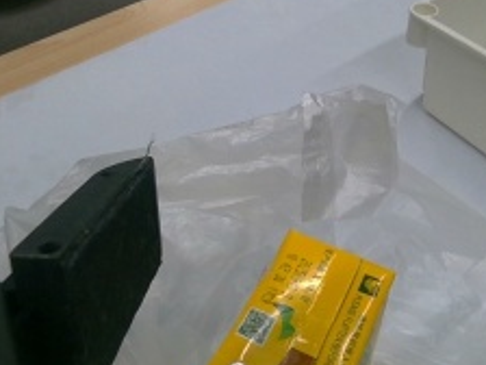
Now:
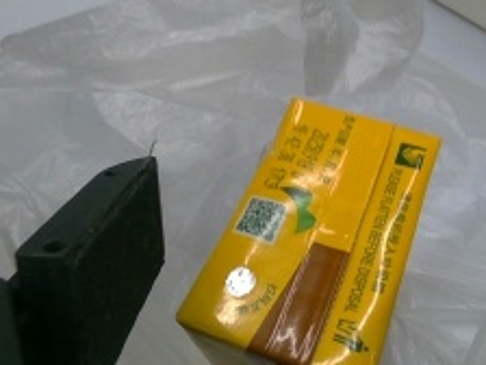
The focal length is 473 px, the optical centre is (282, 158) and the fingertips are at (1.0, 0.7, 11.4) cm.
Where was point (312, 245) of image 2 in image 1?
[290, 349]
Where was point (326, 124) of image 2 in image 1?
[311, 255]
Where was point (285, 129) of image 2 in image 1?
[281, 255]
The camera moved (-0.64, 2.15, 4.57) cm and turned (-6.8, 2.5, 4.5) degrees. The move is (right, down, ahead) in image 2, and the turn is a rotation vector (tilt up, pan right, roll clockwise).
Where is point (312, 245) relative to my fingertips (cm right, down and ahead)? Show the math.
Match in image 1: (290, 349)
Lens distortion: small
Corrected for the turn = (290, 349) rotated by (6.8, -2.5, -4.5) degrees = (282, 286)
Parallax in y = 286 - 245 = 41 px
Pixels from centre = 286 - 158 = 128 px
Depth = (focal length * move down - pixels from centre * move ahead) / parallax = (473 * 2.15 - 128 * 4.57) / 41 = (1016.95 - 584.96) / 41 = 431.99 / 41 = 10.5 cm
Right of the camera = (x - centre x) * depth / focal length = (312 - 282) * 10.5 / 473 = 0.7 cm
Down from the camera = (y - centre y) * depth / focal length = (245 - 158) * 10.5 / 473 = 1.9 cm
Offset = (right, down, depth) - fingertips = (0.7, 1.9, 10.5) - (1.0, 0.7, 11.4) = (-0.3, 1.2, -0.9) cm
Would closing now pinch that exact spot? yes
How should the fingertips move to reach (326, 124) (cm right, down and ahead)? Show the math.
Match in image 1: (311, 255)
Lens distortion: small
Corrected for the turn = (311, 255) rotated by (6.8, -2.5, -4.5) degrees = (295, 196)
Parallax in y = 196 - 124 = 72 px
Pixels from centre = 196 - 158 = 38 px
Depth = (focal length * move down - pixels from centre * move ahead) / parallax = (473 * 2.15 - 38 * 4.57) / 72 = (1016.95 - 173.66) / 72 = 843.29 / 72 = 11.7 cm
Right of the camera = (x - centre x) * depth / focal length = (326 - 282) * 11.7 / 473 = 1.1 cm
Down from the camera = (y - centre y) * depth / focal length = (124 - 158) * 11.7 / 473 = -0.8 cm
Offset = (right, down, depth) - fingertips = (1.1, -0.8, 11.7) - (1.0, 0.7, 11.4) = (0.1, -1.5, 0.3) cm
Would closing now pinch that exact spot? maybe
